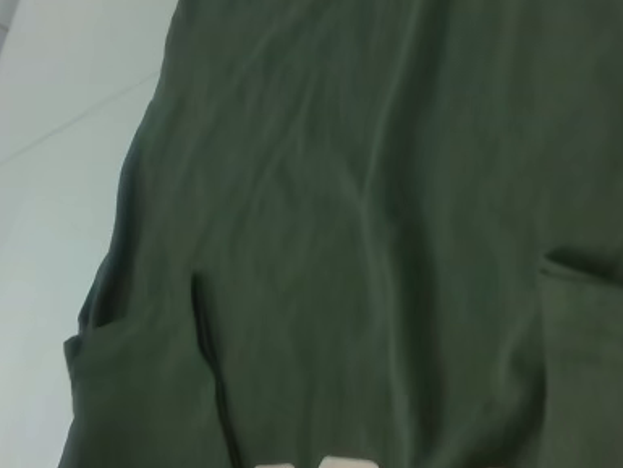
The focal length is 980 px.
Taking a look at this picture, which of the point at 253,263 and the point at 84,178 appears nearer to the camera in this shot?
the point at 253,263

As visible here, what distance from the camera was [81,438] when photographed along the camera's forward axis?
1.597ft

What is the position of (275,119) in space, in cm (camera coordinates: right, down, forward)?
(-1.8, -5.8, 49.8)

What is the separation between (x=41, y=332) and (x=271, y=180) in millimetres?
232

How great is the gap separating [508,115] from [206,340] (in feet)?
0.57

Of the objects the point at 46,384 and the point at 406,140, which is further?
the point at 46,384

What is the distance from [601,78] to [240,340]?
0.19 meters

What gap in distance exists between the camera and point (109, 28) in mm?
772

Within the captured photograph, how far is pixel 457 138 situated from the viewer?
385mm

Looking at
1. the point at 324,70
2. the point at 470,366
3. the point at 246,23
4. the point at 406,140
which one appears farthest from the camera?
the point at 246,23

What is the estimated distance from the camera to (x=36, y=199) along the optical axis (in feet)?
2.42

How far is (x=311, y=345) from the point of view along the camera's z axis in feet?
1.29

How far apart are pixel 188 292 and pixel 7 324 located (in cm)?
25.1

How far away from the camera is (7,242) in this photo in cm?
74.7

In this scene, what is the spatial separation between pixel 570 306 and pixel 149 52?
0.45 m

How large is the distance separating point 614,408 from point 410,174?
144 mm

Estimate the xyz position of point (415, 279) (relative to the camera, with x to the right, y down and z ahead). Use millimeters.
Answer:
(38, 17, 365)

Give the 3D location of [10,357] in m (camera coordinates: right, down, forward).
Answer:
(-0.202, 0.083, 0.647)

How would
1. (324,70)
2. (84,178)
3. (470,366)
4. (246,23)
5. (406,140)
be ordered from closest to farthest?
(470,366), (406,140), (324,70), (246,23), (84,178)

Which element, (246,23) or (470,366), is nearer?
(470,366)

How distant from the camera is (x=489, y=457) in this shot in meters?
0.30

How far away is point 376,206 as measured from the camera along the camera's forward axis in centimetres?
39.2

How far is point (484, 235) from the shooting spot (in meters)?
0.35
